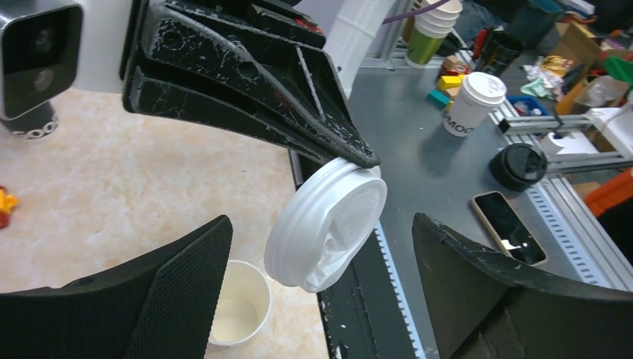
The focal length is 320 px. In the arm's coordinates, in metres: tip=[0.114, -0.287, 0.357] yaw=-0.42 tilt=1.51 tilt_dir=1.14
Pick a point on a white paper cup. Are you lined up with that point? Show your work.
White paper cup: pixel (245, 301)
Going straight down, the gripper lands at: (320, 227)
Gap right in the picture ≈ -0.063 m
Gap up in the picture ≈ 0.057 m, after correcting for the viewing angle (in raw pixels, the point is below the landing spot)
Picture right, in the arm's axes = (cos(yaw), sin(yaw)) = (cos(-0.42), sin(-0.42)) = (0.913, -0.408)
Picture up, in the arm's axes = (-sin(yaw), cos(yaw)) = (0.408, 0.913)
Move = gap right * picture right + gap up * picture up = -0.063 * (0.913, -0.408) + 0.057 * (0.408, 0.913) = (-0.034, 0.078) m
Target = tip + move = (0.114, -0.287) + (-0.034, 0.078) = (0.080, -0.209) m
Length of the move = sqrt((-0.034)^2 + 0.078^2) = 0.085 m
Lined up (within 0.02 m)? 0.085 >= 0.02, so no
